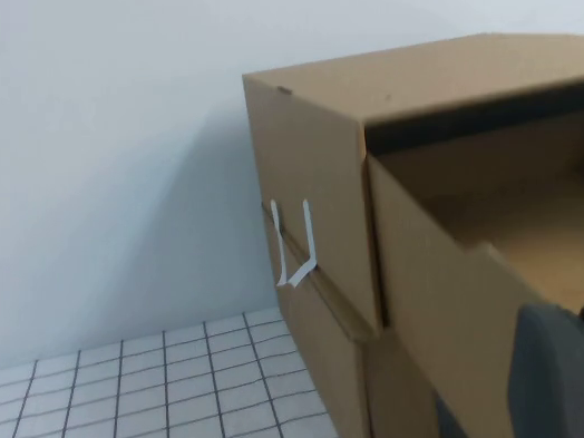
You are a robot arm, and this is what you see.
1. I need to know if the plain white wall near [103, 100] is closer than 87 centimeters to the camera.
Yes
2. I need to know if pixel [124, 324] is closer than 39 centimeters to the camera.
No
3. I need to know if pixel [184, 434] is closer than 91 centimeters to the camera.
Yes
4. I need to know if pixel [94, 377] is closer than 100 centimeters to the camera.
Yes
